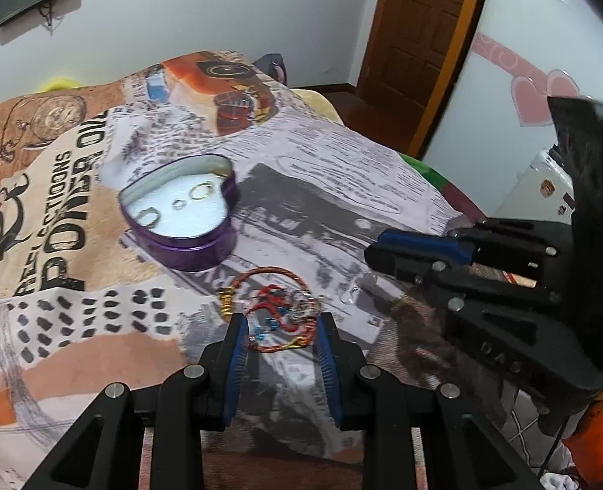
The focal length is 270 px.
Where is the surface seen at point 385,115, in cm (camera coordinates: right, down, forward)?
(66.2, -100.0, 184.2)

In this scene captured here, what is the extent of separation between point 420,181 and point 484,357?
25.8 centimetres

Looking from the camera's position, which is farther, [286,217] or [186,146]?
[186,146]

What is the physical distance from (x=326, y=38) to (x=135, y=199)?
6.408 ft

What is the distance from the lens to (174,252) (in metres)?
0.166

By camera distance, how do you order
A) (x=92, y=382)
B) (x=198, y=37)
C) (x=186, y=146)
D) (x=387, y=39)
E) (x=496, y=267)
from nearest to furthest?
(x=92, y=382), (x=496, y=267), (x=186, y=146), (x=198, y=37), (x=387, y=39)

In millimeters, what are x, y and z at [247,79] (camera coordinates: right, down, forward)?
(-117, -382, 525)

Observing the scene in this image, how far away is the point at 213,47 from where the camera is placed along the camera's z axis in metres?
1.098

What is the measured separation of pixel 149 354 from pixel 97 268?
87 millimetres

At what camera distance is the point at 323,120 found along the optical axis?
394 millimetres

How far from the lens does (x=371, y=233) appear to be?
0.213 metres

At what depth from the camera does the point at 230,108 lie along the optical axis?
34.8 centimetres

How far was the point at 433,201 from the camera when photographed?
0.882ft

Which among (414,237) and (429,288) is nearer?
(429,288)

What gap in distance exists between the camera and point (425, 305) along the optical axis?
0.177 metres

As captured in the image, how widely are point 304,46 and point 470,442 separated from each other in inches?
77.62

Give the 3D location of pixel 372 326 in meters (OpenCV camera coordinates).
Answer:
(0.047, 0.052, 0.165)

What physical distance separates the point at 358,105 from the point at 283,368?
2.140 metres

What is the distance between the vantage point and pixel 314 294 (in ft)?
0.577

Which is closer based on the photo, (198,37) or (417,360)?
(417,360)

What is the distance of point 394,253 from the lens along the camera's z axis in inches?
5.58

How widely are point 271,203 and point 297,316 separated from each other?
10.5 cm

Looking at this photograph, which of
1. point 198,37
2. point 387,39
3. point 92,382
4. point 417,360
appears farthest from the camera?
point 387,39
